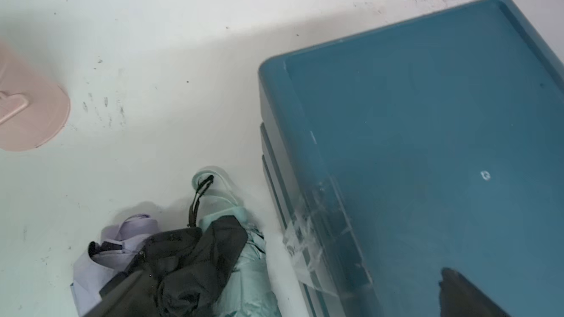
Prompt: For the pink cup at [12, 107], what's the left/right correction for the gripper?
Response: 298 mm left

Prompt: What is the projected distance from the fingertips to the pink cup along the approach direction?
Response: 210 mm

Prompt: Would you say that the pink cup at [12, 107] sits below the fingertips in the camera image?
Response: no

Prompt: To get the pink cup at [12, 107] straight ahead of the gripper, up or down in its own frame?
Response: down

